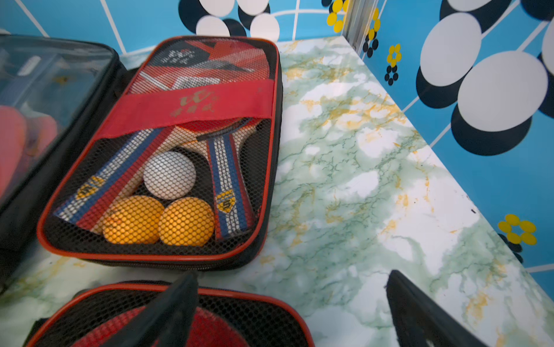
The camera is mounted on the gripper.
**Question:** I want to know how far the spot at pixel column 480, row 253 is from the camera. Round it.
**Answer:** I'd estimate 7 inches.

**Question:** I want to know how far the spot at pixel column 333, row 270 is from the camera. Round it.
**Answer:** I'd estimate 7 inches.

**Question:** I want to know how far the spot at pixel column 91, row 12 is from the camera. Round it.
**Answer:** I'd estimate 11 inches.

